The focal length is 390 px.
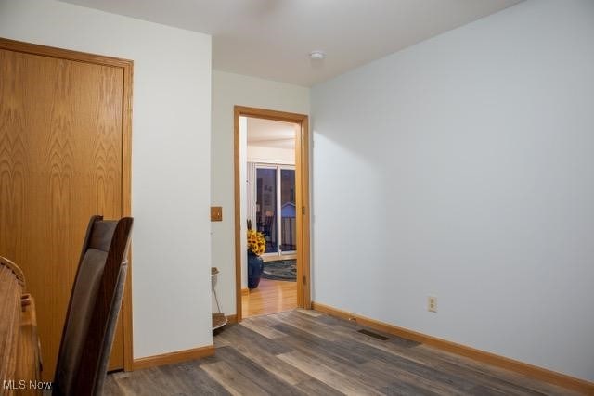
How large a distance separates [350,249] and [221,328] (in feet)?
4.60

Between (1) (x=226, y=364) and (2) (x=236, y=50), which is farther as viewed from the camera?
(2) (x=236, y=50)

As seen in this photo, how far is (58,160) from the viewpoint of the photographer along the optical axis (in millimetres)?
2465

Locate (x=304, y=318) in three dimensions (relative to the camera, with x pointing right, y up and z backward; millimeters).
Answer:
(78, -1198, -3861)

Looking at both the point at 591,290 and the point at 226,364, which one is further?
the point at 226,364

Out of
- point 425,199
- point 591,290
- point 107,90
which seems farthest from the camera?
point 425,199

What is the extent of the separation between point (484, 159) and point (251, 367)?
2.17 m

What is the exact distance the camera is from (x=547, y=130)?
239 centimetres

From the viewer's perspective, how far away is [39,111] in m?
2.42

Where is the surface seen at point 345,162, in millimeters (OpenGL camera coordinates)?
(484, 350, -3861)

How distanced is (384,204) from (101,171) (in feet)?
7.41

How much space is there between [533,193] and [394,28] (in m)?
1.51

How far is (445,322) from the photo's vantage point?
9.65 feet

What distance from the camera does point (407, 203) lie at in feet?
10.7

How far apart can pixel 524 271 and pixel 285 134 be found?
5.14m

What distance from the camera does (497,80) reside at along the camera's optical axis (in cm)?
264

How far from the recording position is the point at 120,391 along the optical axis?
230 cm

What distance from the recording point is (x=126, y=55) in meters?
2.70

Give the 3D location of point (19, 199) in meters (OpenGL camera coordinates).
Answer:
(-1.68, -0.01, -2.35)

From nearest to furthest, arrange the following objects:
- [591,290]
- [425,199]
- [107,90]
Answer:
[591,290] → [107,90] → [425,199]

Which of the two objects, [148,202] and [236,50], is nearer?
[148,202]

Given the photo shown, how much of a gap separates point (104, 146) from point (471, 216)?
102 inches

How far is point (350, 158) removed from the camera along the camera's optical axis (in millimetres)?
3814
